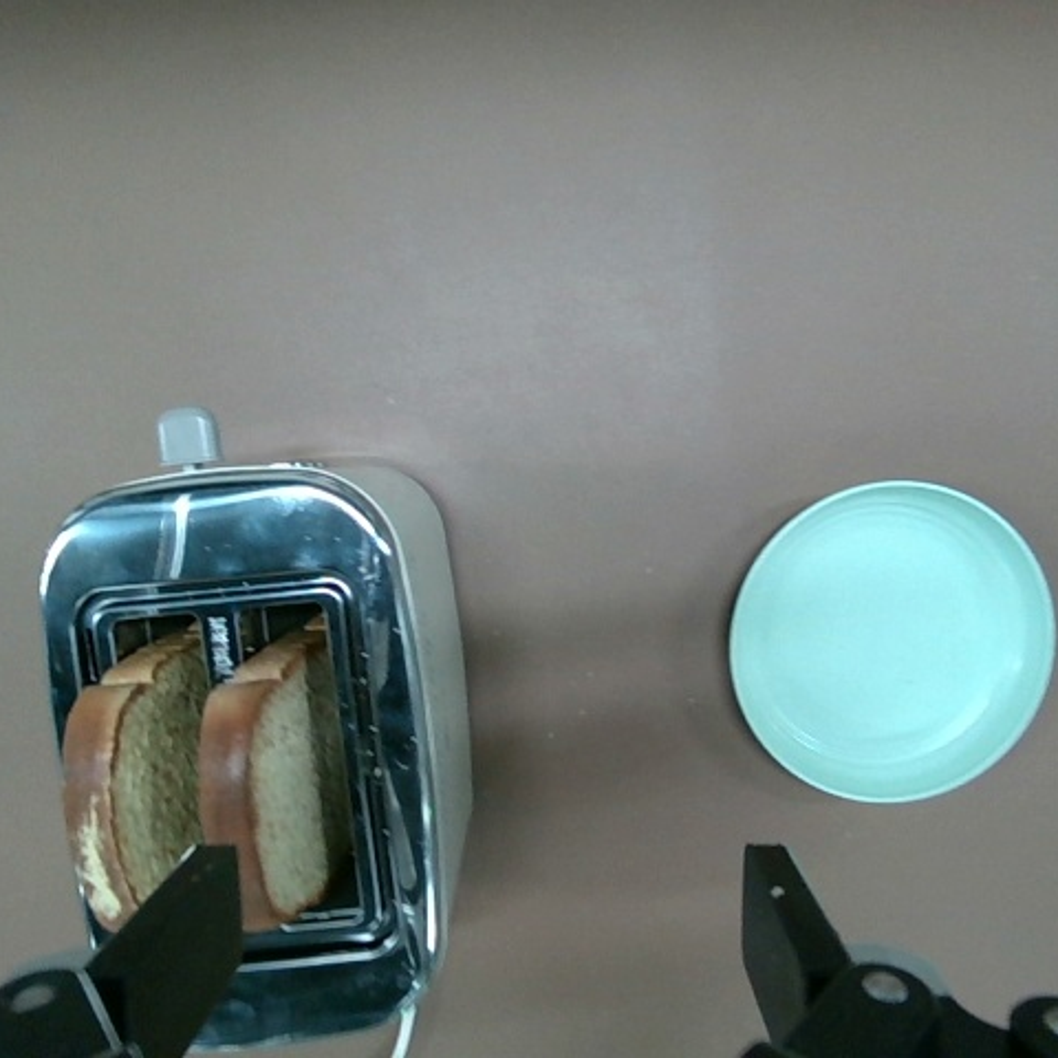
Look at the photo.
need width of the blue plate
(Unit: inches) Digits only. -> 7.8
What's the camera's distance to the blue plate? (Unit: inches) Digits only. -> 21.0
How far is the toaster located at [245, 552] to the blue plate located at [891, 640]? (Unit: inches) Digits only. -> 15.4
